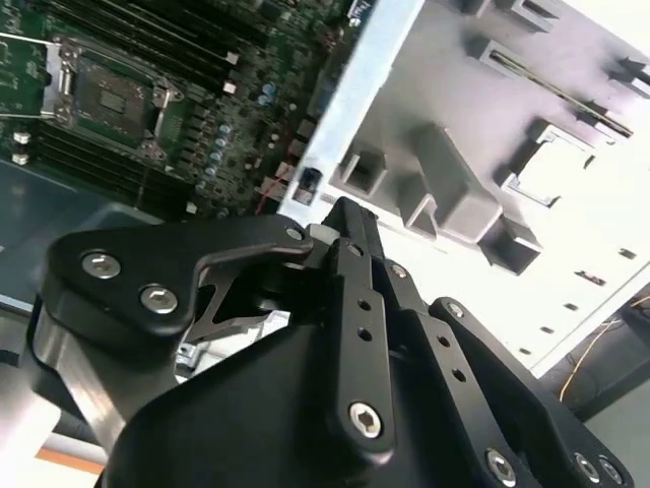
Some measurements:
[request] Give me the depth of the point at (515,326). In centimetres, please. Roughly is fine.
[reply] 46 cm.
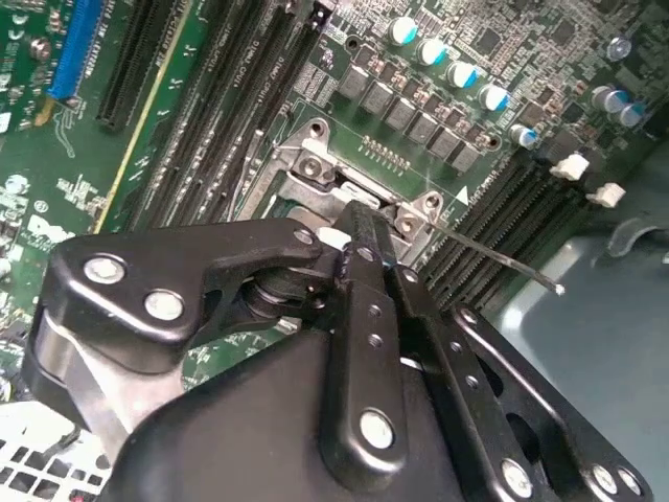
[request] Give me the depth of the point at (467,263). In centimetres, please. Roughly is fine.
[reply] 19 cm.
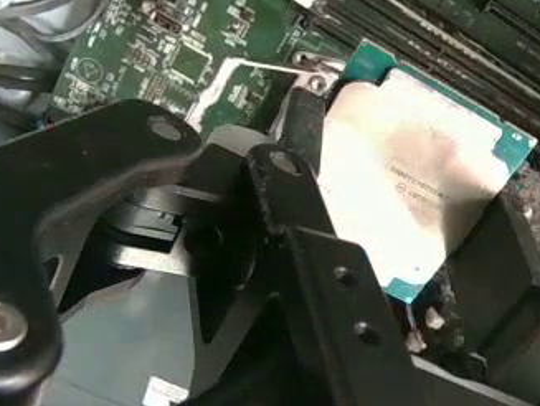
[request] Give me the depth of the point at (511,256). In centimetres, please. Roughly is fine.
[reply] 13 cm.
